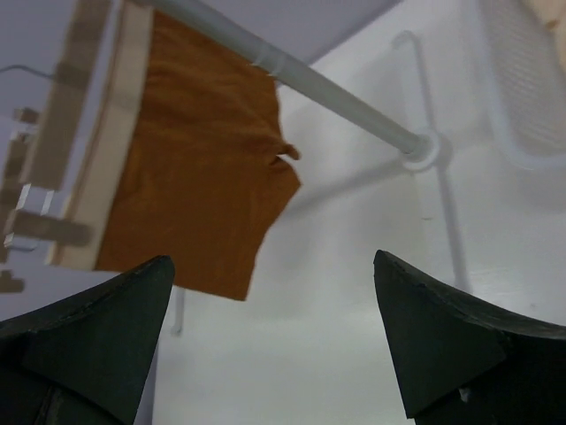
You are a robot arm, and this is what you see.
Prompt: What's the sideways correction so the jaws line up with the white perforated plastic basket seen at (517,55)?
A) left: 0.22 meters
B) right: 0.22 meters
Response: B) right: 0.22 meters

Prompt: Determine the axial distance between the fingertips and the white perforated plastic basket.
A) 0.49 meters
B) 0.24 meters
C) 0.12 meters
Response: B) 0.24 meters

